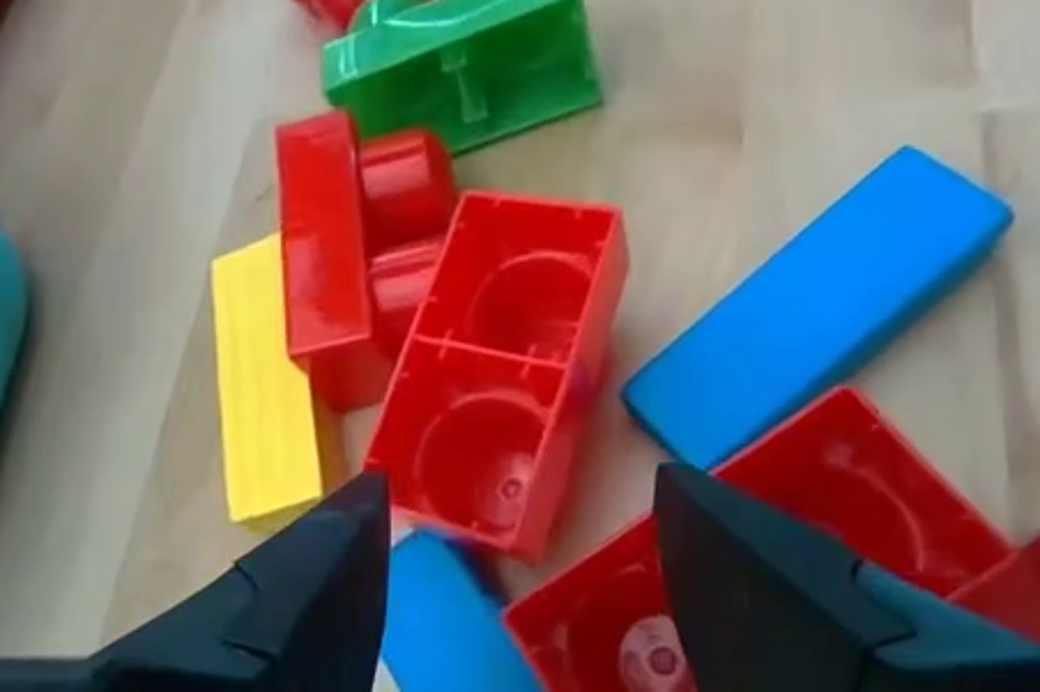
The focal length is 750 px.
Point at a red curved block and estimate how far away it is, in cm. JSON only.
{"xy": [369, 194], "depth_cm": 16.8}
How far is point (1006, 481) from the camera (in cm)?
12.9
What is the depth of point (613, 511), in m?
0.15
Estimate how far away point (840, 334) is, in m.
0.13
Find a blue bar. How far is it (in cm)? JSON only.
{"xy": [900, 240], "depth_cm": 13.6}
